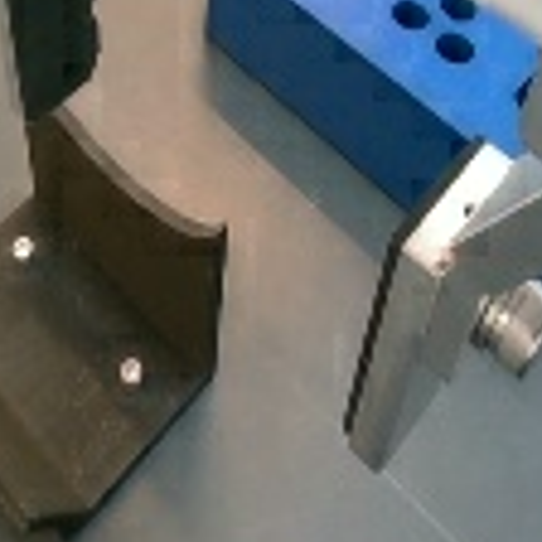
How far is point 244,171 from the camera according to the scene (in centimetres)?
40.9

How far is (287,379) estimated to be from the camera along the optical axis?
0.35 meters

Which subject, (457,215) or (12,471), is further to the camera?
(12,471)

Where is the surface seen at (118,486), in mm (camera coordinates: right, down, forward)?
(-64, 68, 308)

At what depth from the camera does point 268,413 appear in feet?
1.10

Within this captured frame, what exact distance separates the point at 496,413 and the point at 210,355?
0.13m

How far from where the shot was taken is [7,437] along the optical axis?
0.952ft

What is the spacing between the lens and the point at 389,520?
1.044 ft

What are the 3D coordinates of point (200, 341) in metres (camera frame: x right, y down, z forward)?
(-0.031, 0.023, 0.325)

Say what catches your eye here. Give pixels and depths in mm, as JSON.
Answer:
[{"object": "fixture", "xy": [50, 341], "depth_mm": 332}]

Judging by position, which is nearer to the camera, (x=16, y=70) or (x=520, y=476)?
(x=16, y=70)

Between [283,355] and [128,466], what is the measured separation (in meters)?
0.09

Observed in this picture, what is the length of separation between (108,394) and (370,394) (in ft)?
0.70

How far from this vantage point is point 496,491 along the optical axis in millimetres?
331

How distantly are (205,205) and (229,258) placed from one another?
2.9 cm

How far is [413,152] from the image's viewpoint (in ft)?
1.27

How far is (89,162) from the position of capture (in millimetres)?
323
